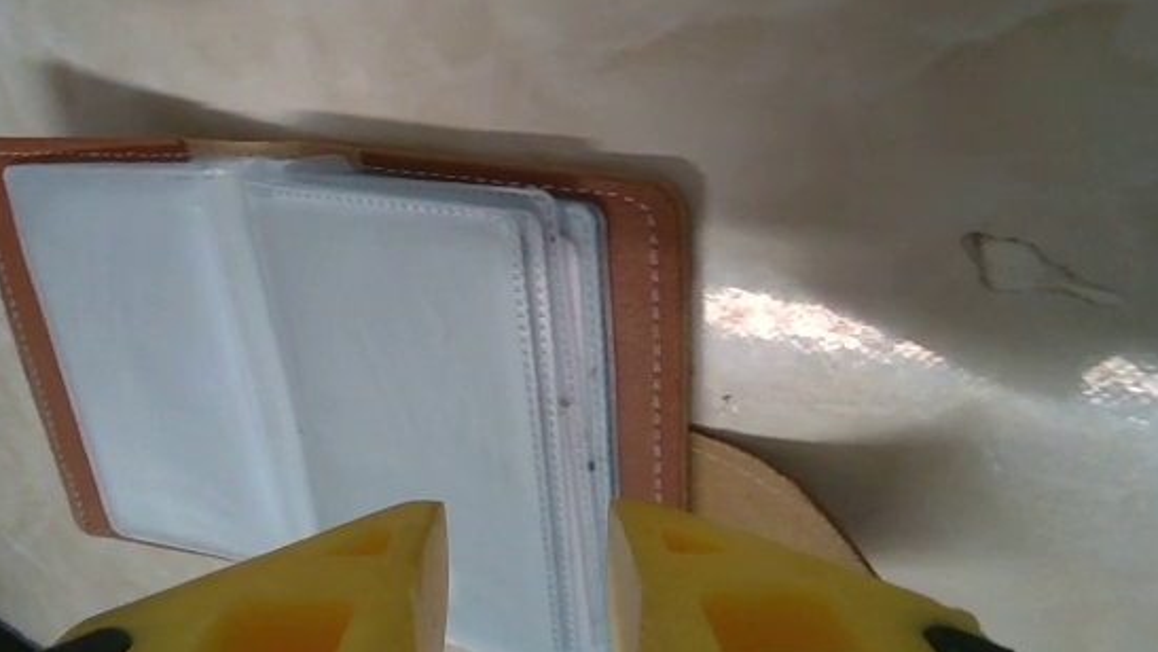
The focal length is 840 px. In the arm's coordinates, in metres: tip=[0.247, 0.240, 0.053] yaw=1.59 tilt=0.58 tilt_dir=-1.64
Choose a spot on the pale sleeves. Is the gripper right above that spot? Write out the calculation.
Pale sleeves: pixel (399, 409)
Where the gripper would land: (670, 375)
Offset right in the image ≈ -0.048 m
Offset up in the image ≈ -0.021 m
Image right, in the arm's axes = (cos(yaw), sin(yaw)) = (cos(1.59), sin(1.59)) = (-0.019, 1.000)
Image up, in the arm's axes = (-sin(yaw), cos(yaw)) = (-1.000, -0.019)
Move = offset right · image right + offset up · image up = -0.048 · (-0.019, 1.000) + (-0.021) · (-1.000, -0.019) = (0.022, -0.048) m
Target = tip + move = (0.247, 0.240) + (0.022, -0.048) = (0.269, 0.192) m
Distance to move = √(0.022² + (-0.048)²) = 0.053 m
Lined up (within 0.02 m)? 0.053 ≥ 0.02, so no
